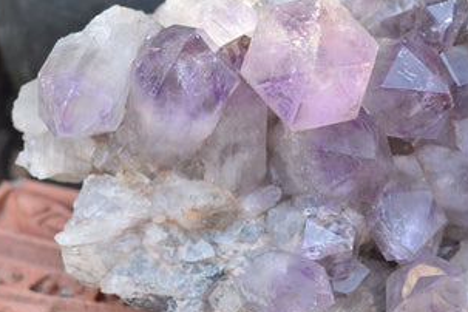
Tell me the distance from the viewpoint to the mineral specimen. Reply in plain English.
Somewhere near 0.429 meters.
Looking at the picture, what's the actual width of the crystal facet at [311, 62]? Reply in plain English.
Something like 0.038 meters.
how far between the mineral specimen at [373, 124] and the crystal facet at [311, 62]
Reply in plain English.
Looks like 0.034 meters.
